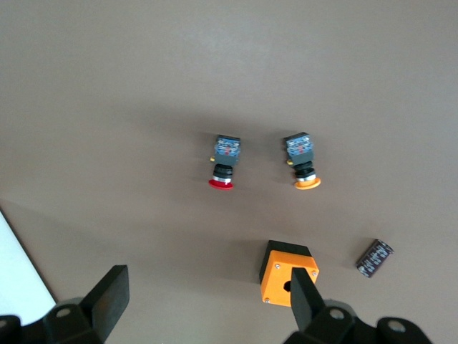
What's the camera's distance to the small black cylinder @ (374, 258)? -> I'd estimate 46.0cm.
